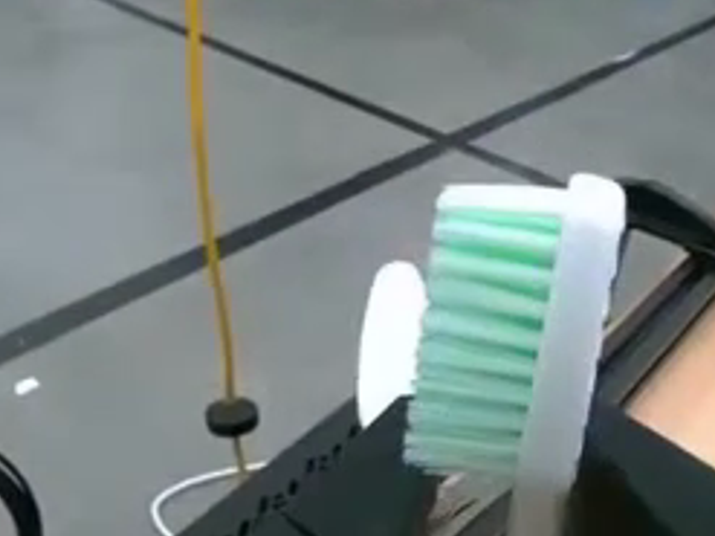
1. Give me the direct distance from the spot at (620, 15) to the spot at (687, 1).
A) 0.28m B) 0.14m C) 0.56m
C)
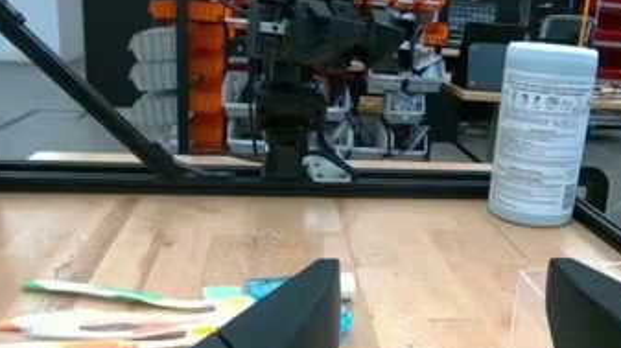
2. Give me the direct distance from the spot at (378, 153) to the spot at (102, 72).
A) 4.10m B) 10.66m C) 2.54m D) 6.61m
C)
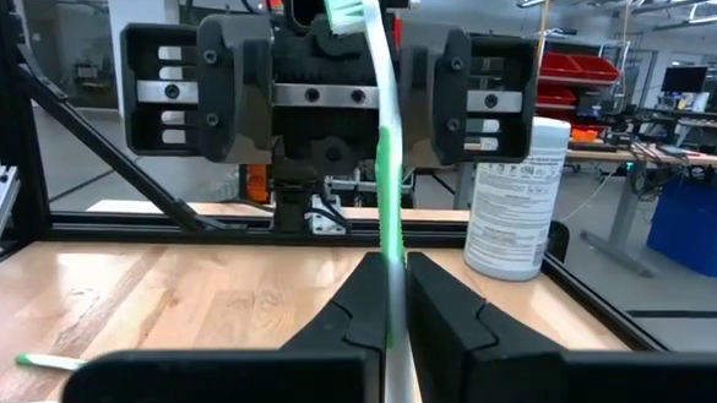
3. Give me the direct distance from the spot at (326, 238) to the spot at (586, 45).
A) 5.31m B) 3.05m
A)
